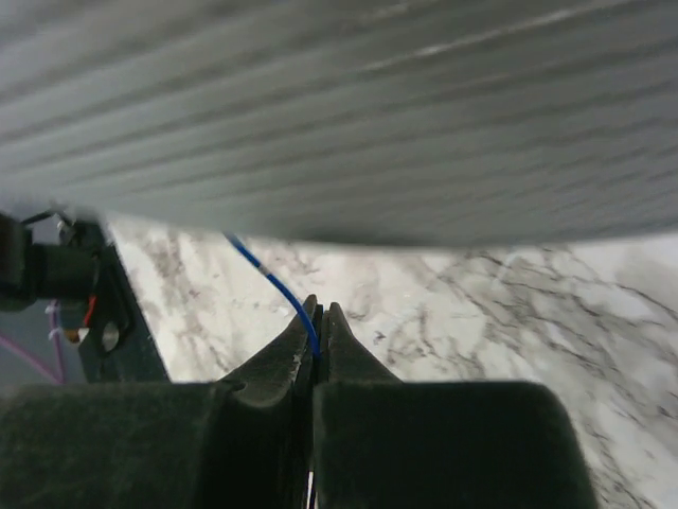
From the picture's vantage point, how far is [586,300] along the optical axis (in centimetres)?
22.0

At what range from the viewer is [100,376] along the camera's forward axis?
0.464 meters

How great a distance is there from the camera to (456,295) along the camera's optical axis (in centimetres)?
25.9

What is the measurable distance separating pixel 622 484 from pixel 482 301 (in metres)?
0.112

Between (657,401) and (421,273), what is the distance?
0.456 ft

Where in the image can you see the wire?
[271,279]

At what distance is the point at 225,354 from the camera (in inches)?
14.33

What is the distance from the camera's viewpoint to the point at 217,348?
0.370m

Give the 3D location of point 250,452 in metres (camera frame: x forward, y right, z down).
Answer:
(0.049, -0.011, 0.023)

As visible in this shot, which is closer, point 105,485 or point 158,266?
point 105,485

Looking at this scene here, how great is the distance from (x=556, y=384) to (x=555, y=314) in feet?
0.124

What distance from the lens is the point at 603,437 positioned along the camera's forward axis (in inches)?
8.28

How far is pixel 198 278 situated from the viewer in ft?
1.291

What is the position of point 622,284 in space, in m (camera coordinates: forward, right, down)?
(0.212, 0.145, 0.014)

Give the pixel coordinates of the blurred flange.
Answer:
[339,106]

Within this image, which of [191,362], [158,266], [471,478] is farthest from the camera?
[158,266]

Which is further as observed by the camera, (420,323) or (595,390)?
(420,323)

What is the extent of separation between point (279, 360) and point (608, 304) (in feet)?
0.645

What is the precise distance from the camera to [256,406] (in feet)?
0.133
